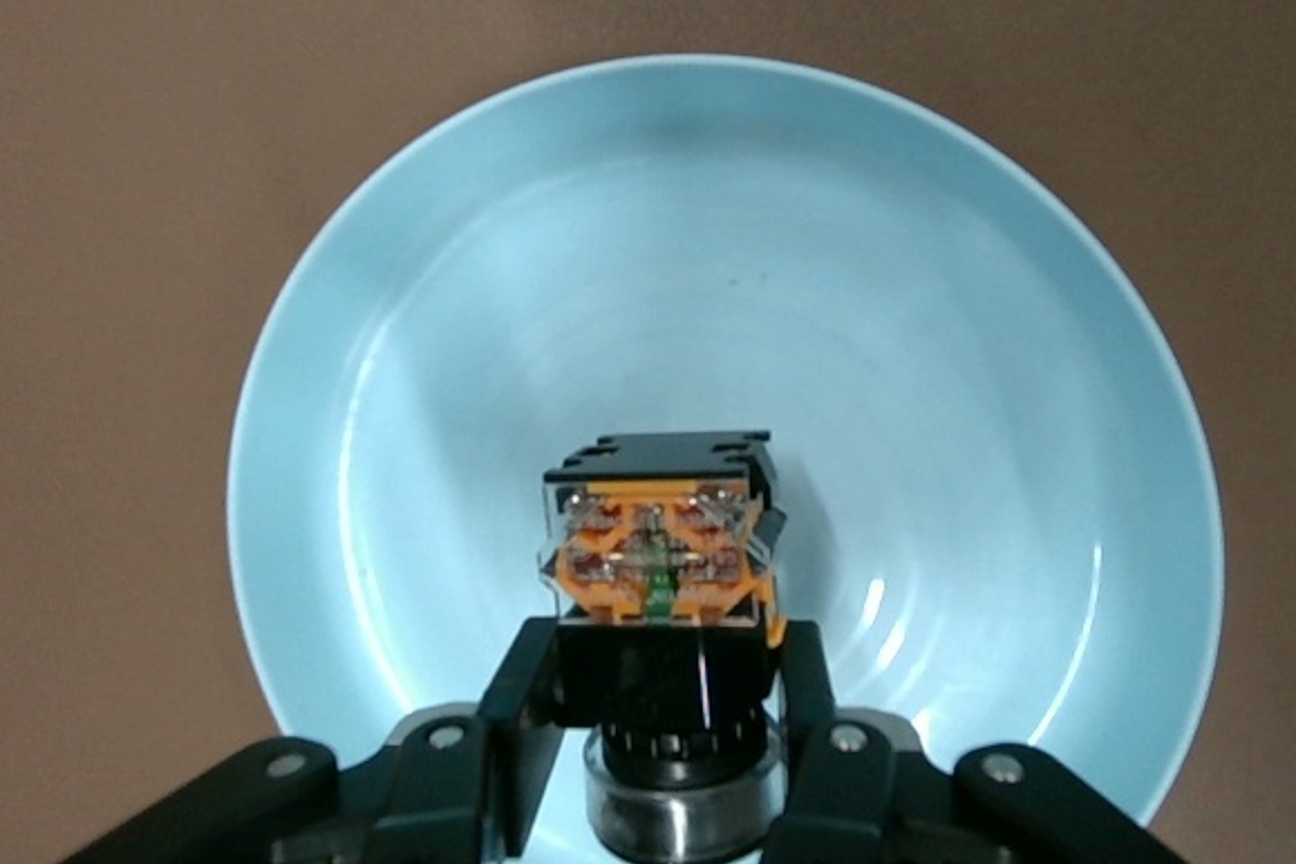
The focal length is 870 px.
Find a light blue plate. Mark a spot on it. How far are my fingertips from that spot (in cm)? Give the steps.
Where the fingertips would meet: pixel (668, 698), depth: about 16.4 cm
Light blue plate: pixel (679, 242), depth: about 16.6 cm
Forward = object depth - fingertip depth = 16.6 - 16.4 = 0.2 cm
Right of the fingertips: about 0.2 cm
Down from the fingertips: about -8.7 cm
Total distance = sqrt(forward^2 + right^2 + down^2) = sqrt(0.2^2 + 0.2^2 + (-8.7)^2) = 8.7 cm
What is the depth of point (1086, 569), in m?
0.161
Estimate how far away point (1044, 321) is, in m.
0.153
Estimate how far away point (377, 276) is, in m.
0.169
